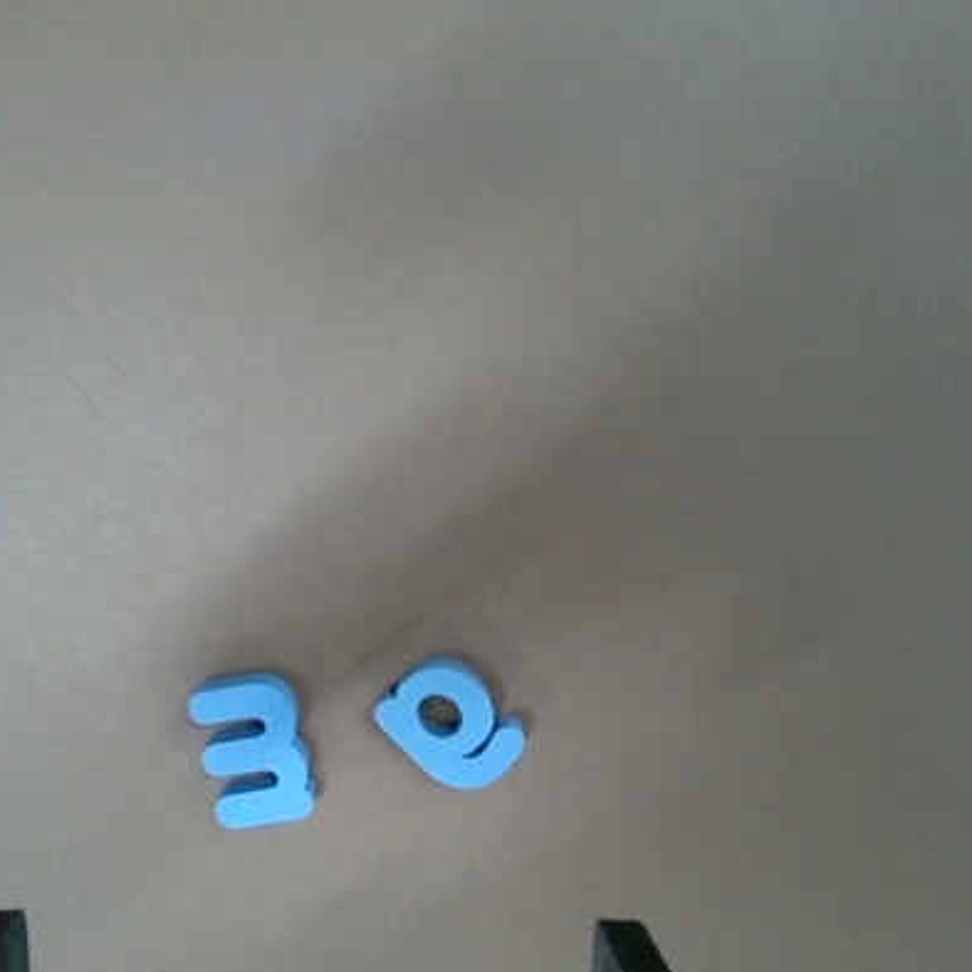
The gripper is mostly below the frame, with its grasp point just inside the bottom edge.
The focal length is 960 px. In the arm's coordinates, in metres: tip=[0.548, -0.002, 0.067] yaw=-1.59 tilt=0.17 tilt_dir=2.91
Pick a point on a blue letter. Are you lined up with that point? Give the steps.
Blue letter: pixel (260, 753)
Going straight down, the gripper lands at: (340, 778)
Offset right in the picture ≈ -0.018 m
Offset up in the picture ≈ 0.010 m
Picture right, in the arm's axes = (cos(yaw), sin(yaw)) = (cos(-1.59), sin(-1.59)) = (-0.019, -1.000)
Picture up, in the arm's axes = (-sin(yaw), cos(yaw)) = (1.000, -0.019)
Move = offset right × picture right + offset up × picture up = -0.018 × (-0.019, -1.000) + 0.010 × (1.000, -0.019) = (0.010, 0.018) m
New position = tip + move = (0.548, -0.002) + (0.010, 0.018) = (0.558, 0.016) m
Length of the move = √(0.010² + 0.018²) = 0.021 m
Lined up (within 0.02 m)? 0.021 ≥ 0.02, so no
